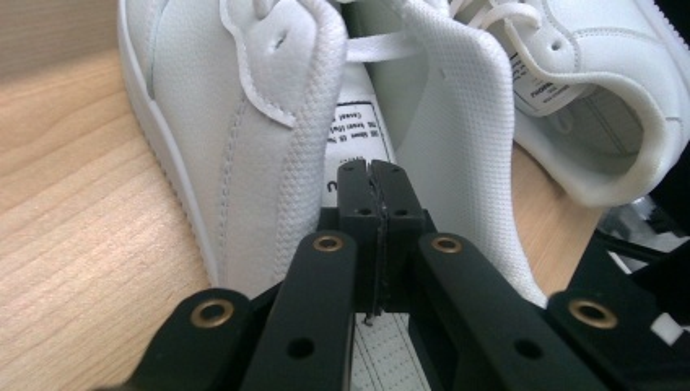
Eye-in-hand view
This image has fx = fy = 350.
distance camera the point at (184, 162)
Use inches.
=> 4.6 in
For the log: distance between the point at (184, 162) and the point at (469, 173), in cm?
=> 9.2 cm
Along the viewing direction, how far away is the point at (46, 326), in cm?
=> 11.5 cm
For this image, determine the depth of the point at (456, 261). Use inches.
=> 2.8 in
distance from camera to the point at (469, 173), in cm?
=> 10.8 cm
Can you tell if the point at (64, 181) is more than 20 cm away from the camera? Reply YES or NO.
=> NO
